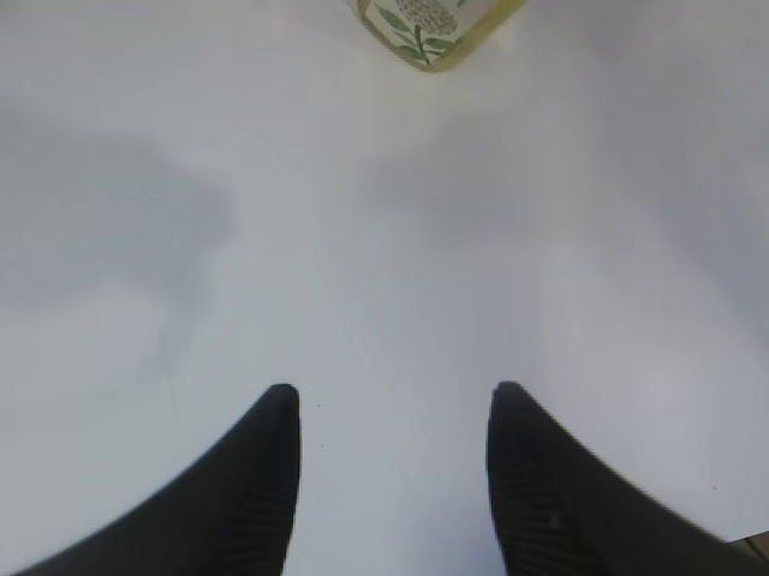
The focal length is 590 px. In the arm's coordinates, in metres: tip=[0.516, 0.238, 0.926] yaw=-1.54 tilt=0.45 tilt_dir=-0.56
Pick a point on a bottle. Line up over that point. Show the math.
Bottle: at (430, 33)
Spot straight below the gripper: (307, 342)
Gap right in the picture ≈ 0.040 m
Gap up in the picture ≈ 0.121 m
Picture right, in the arm's axes = (cos(yaw), sin(yaw)) = (cos(-1.54), sin(-1.54)) = (0.031, -1.000)
Picture up, in the arm's axes = (-sin(yaw), cos(yaw)) = (1.000, 0.031)
Move = gap right · picture right + gap up · picture up = 0.040 · (0.031, -1.000) + 0.121 · (1.000, 0.031) = (0.122, -0.036) m
Target = tip + move = (0.516, 0.238) + (0.122, -0.036) = (0.638, 0.202) m
Distance to move = √(0.122² + (-0.036)²) = 0.127 m
Lined up to begin with (within 0.02 m)? 0.127 ≥ 0.02, so no
